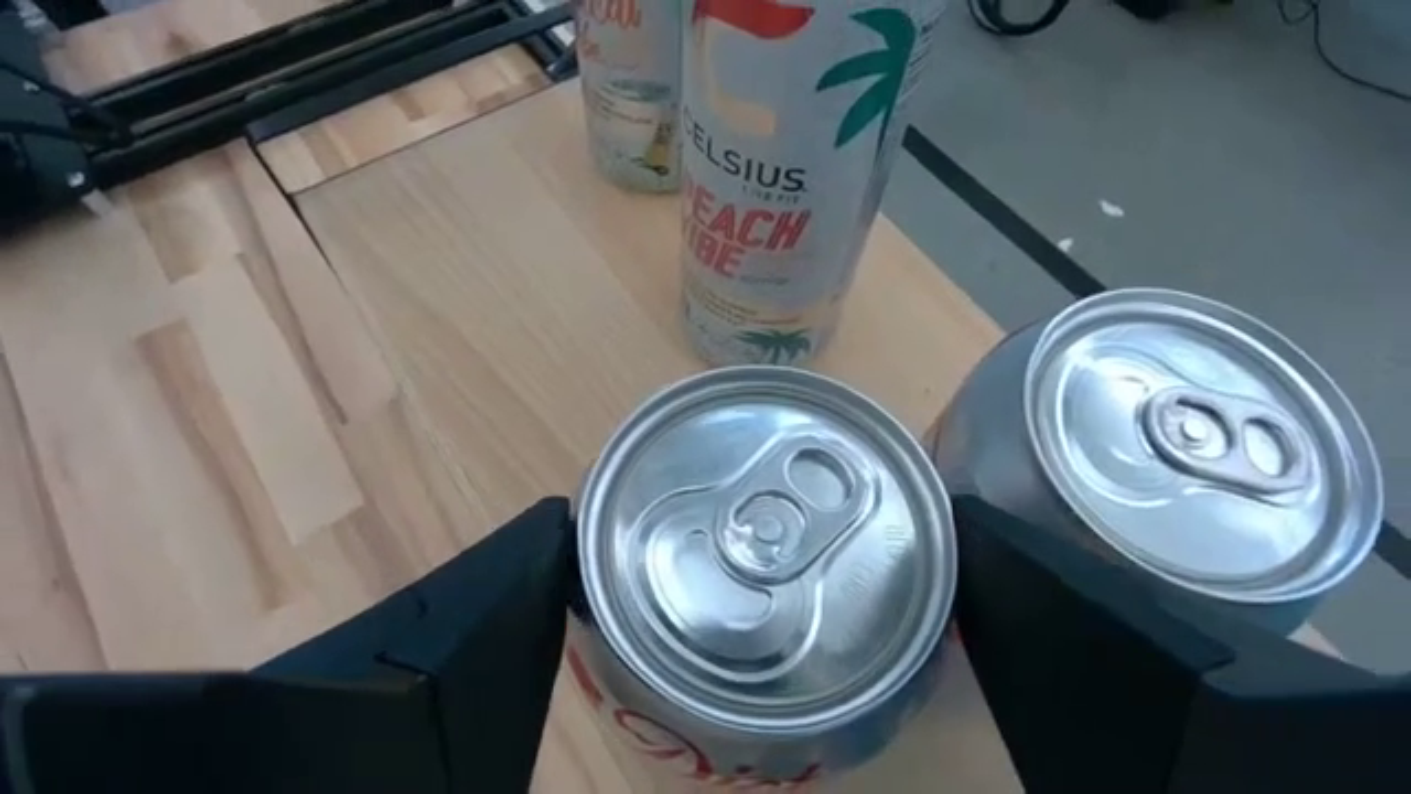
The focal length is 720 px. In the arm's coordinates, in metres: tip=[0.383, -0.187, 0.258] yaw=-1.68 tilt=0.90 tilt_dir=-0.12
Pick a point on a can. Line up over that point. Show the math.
Can: at (761, 614)
Spot straight below the gripper: (770, 523)
Error right in the image ≈ -0.002 m
Error up in the image ≈ -0.016 m
Image right, in the arm's axes = (cos(yaw), sin(yaw)) = (cos(-1.68), sin(-1.68)) = (-0.109, -0.994)
Image up, in the arm's axes = (-sin(yaw), cos(yaw)) = (0.994, -0.109)
Move = error right · image right + error up · image up = -0.002 · (-0.109, -0.994) + (-0.016) · (0.994, -0.109) = (-0.016, 0.004) m
Goal = tip + move = (0.383, -0.187) + (-0.016, 0.004) = (0.367, -0.183) m
Length of the move = √((-0.016)² + 0.004²) = 0.016 m
Already lined up (within 0.02 m)? 0.016 < 0.02, so yes
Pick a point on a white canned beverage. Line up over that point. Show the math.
White canned beverage: at (801, 73)
Spot straight below the gripper: (770, 523)
Error right in the image ≈ 0.009 m
Error up in the image ≈ 0.090 m
Image right, in the arm's axes = (cos(yaw), sin(yaw)) = (cos(-1.68), sin(-1.68)) = (-0.109, -0.994)
Image up, in the arm's axes = (-sin(yaw), cos(yaw)) = (0.994, -0.109)
Move = error right · image right + error up · image up = 0.009 · (-0.109, -0.994) + 0.090 · (0.994, -0.109) = (0.088, -0.019) m
Goal = tip + move = (0.383, -0.187) + (0.088, -0.019) = (0.471, -0.206) m
Length of the move = √(0.088² + (-0.019)²) = 0.090 m
Already lined up (within 0.02 m)? 0.090 ≥ 0.02, so no
